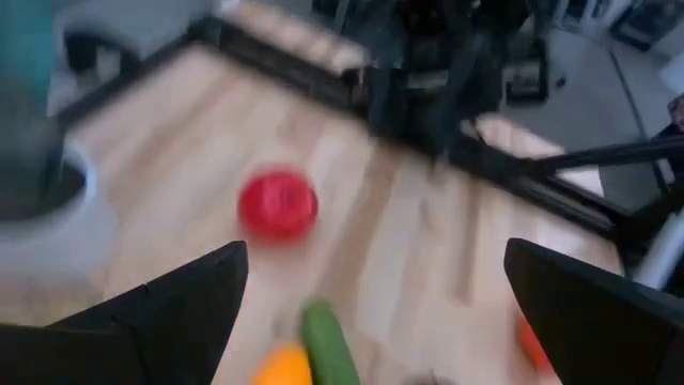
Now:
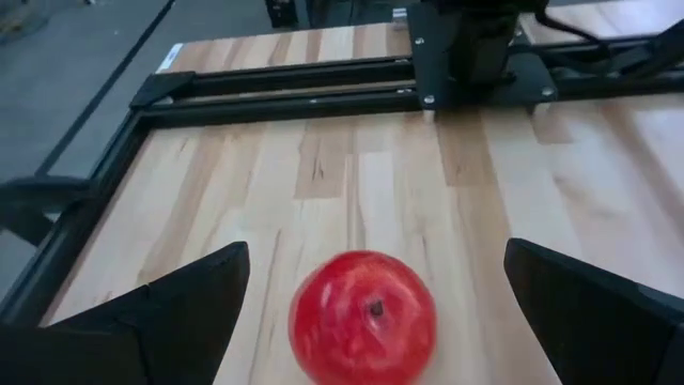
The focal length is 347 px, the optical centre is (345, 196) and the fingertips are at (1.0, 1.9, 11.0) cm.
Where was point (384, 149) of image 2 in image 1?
[339, 138]
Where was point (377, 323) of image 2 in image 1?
[287, 206]
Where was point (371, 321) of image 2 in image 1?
[286, 204]
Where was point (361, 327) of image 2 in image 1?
[279, 202]
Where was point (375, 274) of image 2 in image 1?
[297, 184]
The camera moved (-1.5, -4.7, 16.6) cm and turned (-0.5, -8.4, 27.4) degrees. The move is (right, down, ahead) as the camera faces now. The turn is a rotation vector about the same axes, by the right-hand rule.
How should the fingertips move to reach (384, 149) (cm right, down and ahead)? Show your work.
In image 1: (339, 138)
Lens distortion: small
Corrected for the turn = (339, 138) rotated by (0.5, 8.4, -27.4) degrees = (361, 132)
Shift in x = 361 - 384 = -23 px
Pixels from centre = 361 - 345 = 16 px
Depth = (focal length · move right - pixels from centre · move ahead) / shift = (347 · (-1.5) - 16 · 16.6) / (-23) = (-520.5 - 265.6) / (-23) = -786.1 / (-23) = 34.2 cm
Right of the camera = (x - centre x) · depth / focal length = (384 - 345) · 34.2 / 347 = 3.8 cm
Down from the camera = (y - centre y) · depth / focal length = (149 - 196) · 34.2 / 347 = -4.6 cm
From the fingertips = (right, down, depth) - fingertips = (3.8, -4.6, 34.2) - (1.0, 1.9, 11.0) = (2.8, -6.5, 23.2) cm
If I closed now, would that point be between the fingertips? no
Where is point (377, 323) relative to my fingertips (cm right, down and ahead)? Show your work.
In image 1: (287, 206)
Lens distortion: small
Corrected for the turn = (287, 206) rotated by (0.5, 8.4, -27.4) degrees = (347, 216)
Shift in y = 216 - 323 = -107 px
Pixels from centre = 216 - 196 = 20 px
Depth = (focal length · move down - pixels from centre · move ahead) / shift = (347 · (-4.7) - 20 · 16.6) / (-107) = (-1630.9 - 332) / (-107) = -1962.9 / (-107) = 18.3 cm
Right of the camera = (x - centre x) · depth / focal length = (377 - 345) · 18.3 / 347 = 1.7 cm
Down from the camera = (y - centre y) · depth / focal length = (323 - 196) · 18.3 / 347 = 6.7 cm
From the fingertips = (right, down, depth) - fingertips = (1.7, 6.7, 18.3) - (1.0, 1.9, 11.0) = (0.7, 4.8, 7.3) cm
If I closed now, would that point be between the fingertips? no
